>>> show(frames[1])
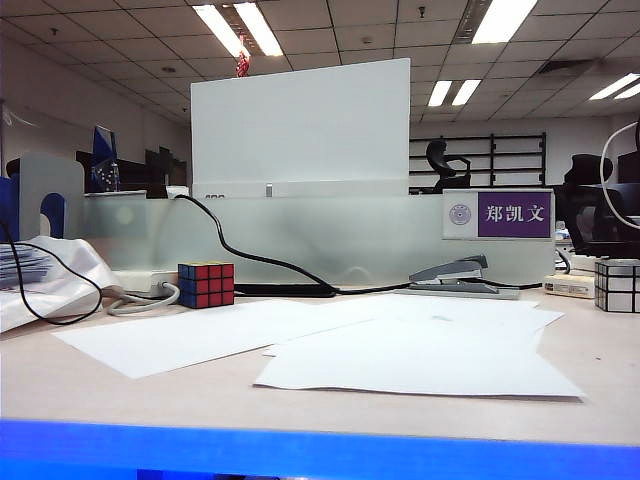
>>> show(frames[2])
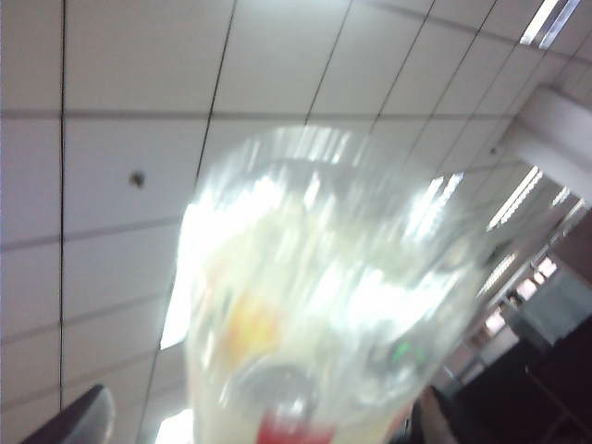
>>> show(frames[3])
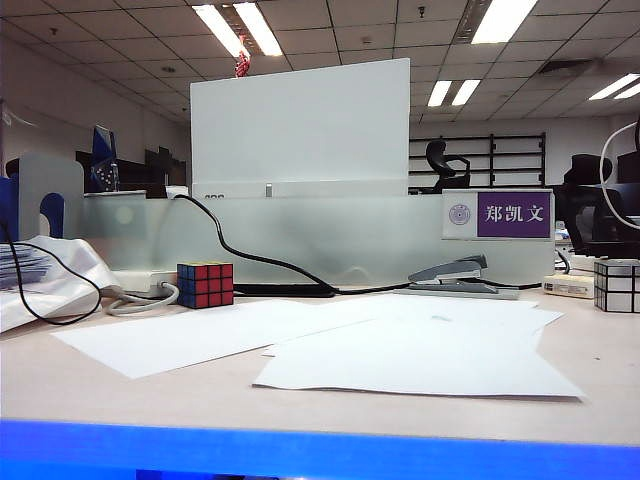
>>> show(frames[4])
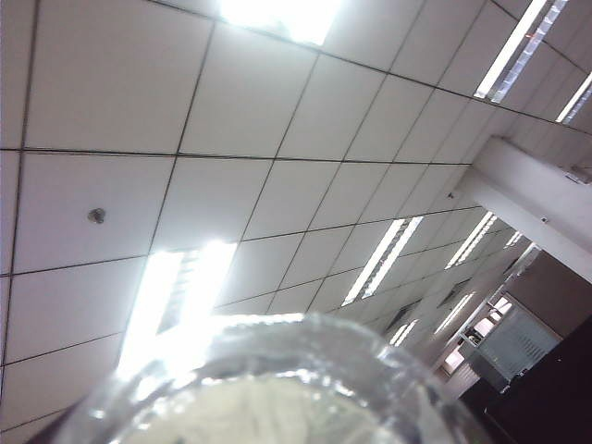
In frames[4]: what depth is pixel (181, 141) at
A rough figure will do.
1.7 meters.
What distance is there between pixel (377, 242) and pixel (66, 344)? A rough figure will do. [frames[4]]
Best guess: 2.3 meters.
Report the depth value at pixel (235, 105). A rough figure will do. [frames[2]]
Roughly 1.8 meters from the viewpoint.
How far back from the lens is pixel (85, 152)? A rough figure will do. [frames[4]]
About 1.5 meters from the camera.
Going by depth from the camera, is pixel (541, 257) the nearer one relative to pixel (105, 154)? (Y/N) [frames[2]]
N.
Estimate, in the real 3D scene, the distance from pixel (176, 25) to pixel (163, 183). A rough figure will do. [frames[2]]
It comes to 0.7 meters.
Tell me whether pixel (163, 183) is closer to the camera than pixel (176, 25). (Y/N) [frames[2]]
N.
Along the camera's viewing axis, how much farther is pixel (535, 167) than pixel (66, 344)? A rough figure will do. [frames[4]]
Pixel (535, 167) is farther by 1.3 meters.
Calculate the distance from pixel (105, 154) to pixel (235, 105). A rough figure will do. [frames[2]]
I'd say 0.6 meters.
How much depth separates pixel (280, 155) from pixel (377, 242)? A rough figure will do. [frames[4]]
1.3 meters behind.
